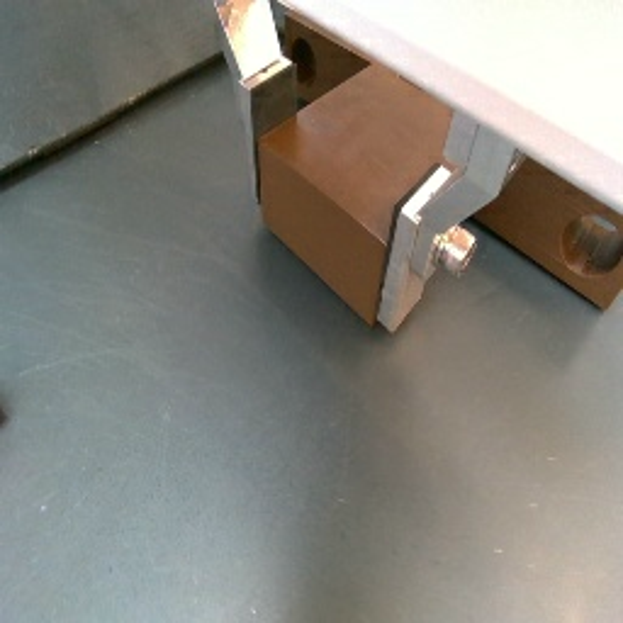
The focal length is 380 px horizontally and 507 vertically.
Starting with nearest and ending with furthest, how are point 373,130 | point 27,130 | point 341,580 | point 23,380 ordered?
point 341,580 → point 23,380 → point 373,130 → point 27,130

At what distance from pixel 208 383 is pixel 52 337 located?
59mm

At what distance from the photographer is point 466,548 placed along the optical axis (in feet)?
0.336

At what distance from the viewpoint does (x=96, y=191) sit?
0.177m

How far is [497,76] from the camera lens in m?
0.063

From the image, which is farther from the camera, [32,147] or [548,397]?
[32,147]

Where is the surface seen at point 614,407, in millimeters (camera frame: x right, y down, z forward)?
(103, 23, 126)

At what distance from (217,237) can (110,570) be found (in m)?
0.100

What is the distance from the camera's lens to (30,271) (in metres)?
0.150

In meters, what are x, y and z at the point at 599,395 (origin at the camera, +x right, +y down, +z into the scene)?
(0.100, 0.021, 0.128)

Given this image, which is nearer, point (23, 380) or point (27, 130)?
point (23, 380)

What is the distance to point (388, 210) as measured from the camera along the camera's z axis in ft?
0.427

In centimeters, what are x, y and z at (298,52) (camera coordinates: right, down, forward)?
(-0.4, -11.7, 22.5)

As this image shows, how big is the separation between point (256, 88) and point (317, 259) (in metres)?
0.053

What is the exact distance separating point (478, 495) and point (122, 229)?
0.155 meters

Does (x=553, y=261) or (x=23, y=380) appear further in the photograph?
(x=553, y=261)

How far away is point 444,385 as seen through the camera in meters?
0.129

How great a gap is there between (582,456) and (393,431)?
0.059 meters

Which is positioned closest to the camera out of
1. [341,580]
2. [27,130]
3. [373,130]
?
[341,580]

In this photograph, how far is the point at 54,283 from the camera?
147mm

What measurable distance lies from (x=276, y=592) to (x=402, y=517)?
38mm

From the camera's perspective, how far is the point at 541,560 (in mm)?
101

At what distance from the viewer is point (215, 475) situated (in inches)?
4.37
